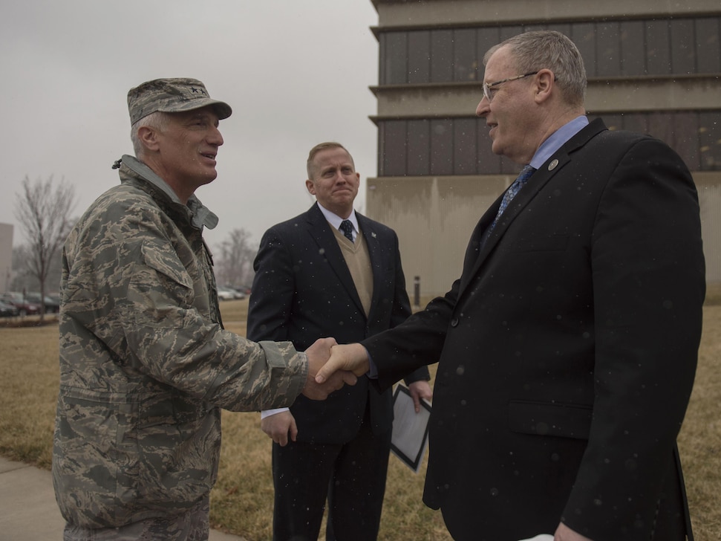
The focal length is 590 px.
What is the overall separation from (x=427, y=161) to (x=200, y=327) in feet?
85.0

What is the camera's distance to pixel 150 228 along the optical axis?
1.92m

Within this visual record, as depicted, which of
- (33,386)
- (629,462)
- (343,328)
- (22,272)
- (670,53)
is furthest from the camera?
(22,272)

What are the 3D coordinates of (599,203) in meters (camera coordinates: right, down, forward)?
(0.67, -0.19, 1.63)

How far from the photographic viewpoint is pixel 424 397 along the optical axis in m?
3.40

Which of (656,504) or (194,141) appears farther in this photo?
(194,141)

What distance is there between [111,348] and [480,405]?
120 centimetres

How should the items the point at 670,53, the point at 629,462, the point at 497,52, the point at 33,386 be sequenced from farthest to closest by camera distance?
the point at 670,53, the point at 33,386, the point at 497,52, the point at 629,462

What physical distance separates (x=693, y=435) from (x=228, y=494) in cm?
474

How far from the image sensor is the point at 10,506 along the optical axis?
14.1 feet

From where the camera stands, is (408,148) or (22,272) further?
(22,272)

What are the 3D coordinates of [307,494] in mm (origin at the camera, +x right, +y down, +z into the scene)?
(-270, 1134, 2977)

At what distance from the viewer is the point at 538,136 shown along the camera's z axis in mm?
2041

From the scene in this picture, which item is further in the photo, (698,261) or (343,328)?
(343,328)

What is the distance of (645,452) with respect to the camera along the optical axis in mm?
1419

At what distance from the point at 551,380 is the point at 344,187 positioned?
1.99 meters

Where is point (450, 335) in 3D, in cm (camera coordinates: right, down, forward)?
(31, 22, 200)

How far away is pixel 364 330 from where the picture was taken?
3.21 meters

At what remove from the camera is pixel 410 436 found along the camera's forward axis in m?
3.35

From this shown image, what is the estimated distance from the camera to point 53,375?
943 cm

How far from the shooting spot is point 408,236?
88.2 feet

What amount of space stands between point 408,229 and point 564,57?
25.0 m

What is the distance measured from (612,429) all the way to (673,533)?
52 cm
